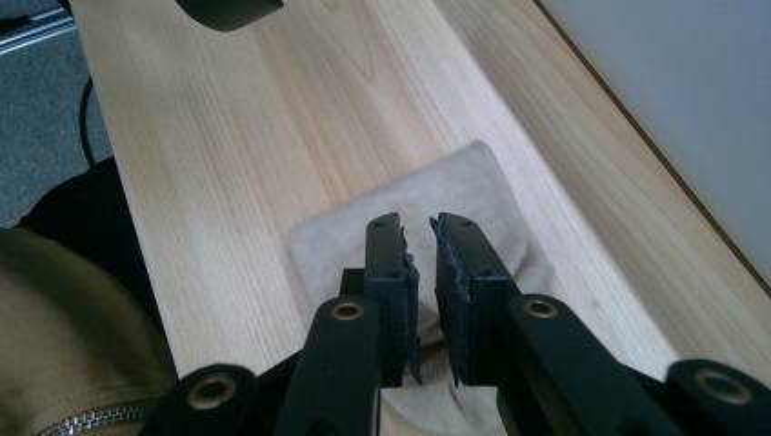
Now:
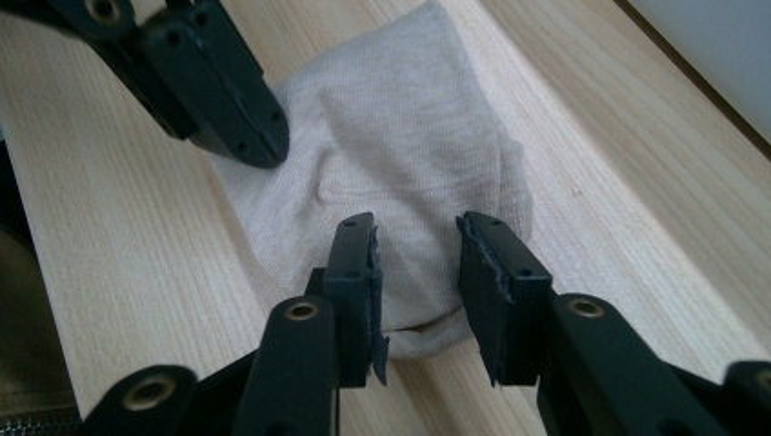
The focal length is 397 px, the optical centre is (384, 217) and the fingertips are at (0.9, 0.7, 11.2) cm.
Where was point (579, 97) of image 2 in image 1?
[601, 218]
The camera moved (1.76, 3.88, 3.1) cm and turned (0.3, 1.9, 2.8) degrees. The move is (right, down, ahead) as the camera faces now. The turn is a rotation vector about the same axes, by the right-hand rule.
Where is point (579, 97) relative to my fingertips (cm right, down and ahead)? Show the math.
Match in image 1: (601, 218)
Lens distortion: small
With the camera's turn undone = (601, 218) rotated by (-0.3, -1.9, -2.8) degrees = (584, 210)
Shift in y = 210 − 97 = 113 px
Pixels from centre = 210 − 217 = -7 px
Depth = (focal length × move down − pixels from centre × move ahead) ÷ shift = (397 × 3.88 − (-7) × 3.1) ÷ 113 = (1540.36 − (-21.7)) ÷ 113 = 1562.06 ÷ 113 = 13.8 cm
Right of the camera = (x − centre x) × depth ÷ focal length = (579 − 384) × 13.8 ÷ 397 = 6.8 cm
Down from the camera = (y − centre y) × depth ÷ focal length = (97 − 217) × 13.8 ÷ 397 = -4.2 cm
Offset = (right, down, depth) − fingertips = (6.8, -4.2, 13.8) − (0.9, 0.7, 11.2) = (5.9, -4.9, 2.6) cm
Is that point where the fingertips would close? no
